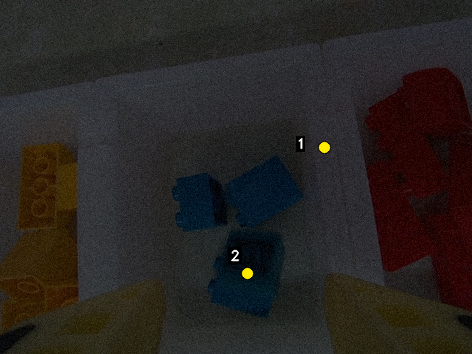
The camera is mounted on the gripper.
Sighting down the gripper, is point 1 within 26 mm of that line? nope
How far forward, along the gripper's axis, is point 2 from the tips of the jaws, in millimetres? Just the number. 75
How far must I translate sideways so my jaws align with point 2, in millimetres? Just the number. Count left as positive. -4
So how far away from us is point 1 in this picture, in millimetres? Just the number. 134
